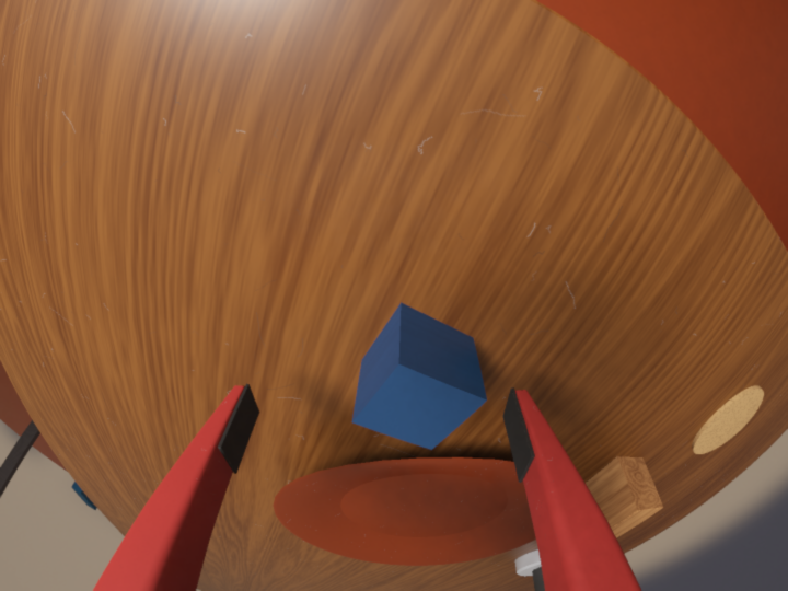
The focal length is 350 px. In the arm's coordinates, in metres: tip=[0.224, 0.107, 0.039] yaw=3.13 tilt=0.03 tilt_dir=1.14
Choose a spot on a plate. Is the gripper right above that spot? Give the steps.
Plate: pixel (410, 510)
Spot straight below the gripper: (382, 350)
Error right in the image ≈ 0.017 m
Error up in the image ≈ -0.169 m
Image right, in the arm's axes = (cos(yaw), sin(yaw)) = (cos(3.13), sin(3.13)) = (-1.000, 0.012)
Image up, in the arm's axes = (-sin(yaw), cos(yaw)) = (-0.012, -1.000)
Move = error right * image right + error up * image up = 0.017 * (-1.000, 0.012) + (-0.169) * (-0.012, -1.000) = (-0.015, 0.169) m
Target = tip + move = (0.224, 0.107) + (-0.015, 0.169) = (0.209, 0.276) m
Distance to move = sqrt((-0.015)^2 + 0.169^2) = 0.170 m
Lined up (within 0.02 m)? 0.170 >= 0.02, so no
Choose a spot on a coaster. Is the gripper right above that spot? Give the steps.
Coaster: pixel (728, 420)
Spot straight below the gripper: (382, 350)
Error right in the image ≈ 0.301 m
Error up in the image ≈ -0.097 m
Image right, in the arm's axes = (cos(yaw), sin(yaw)) = (cos(3.13), sin(3.13)) = (-1.000, 0.012)
Image up, in the arm's axes = (-sin(yaw), cos(yaw)) = (-0.012, -1.000)
Move = error right * image right + error up * image up = 0.301 * (-1.000, 0.012) + (-0.097) * (-0.012, -1.000) = (-0.300, 0.101) m
Target = tip + move = (0.224, 0.107) + (-0.300, 0.101) = (-0.076, 0.208) m
Distance to move = sqrt((-0.300)^2 + 0.101^2) = 0.317 m
Lined up (within 0.02 m)? 0.317 >= 0.02, so no
